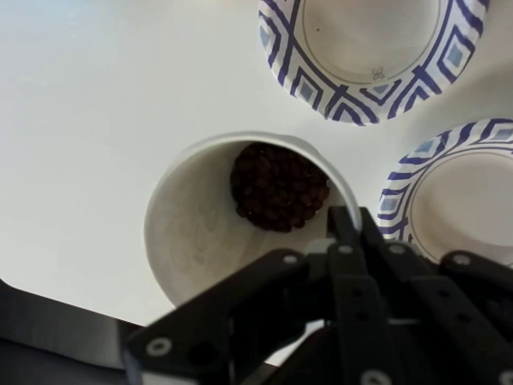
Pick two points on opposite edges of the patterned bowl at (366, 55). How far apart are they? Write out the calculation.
Physical size ≈ 13.5 cm
Edge pixels: (267, 62), (467, 62)
Apparent size = 467 - 267 = 200 px
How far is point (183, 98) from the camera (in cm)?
36.1
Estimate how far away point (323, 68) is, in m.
0.312
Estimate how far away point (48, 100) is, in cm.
40.9
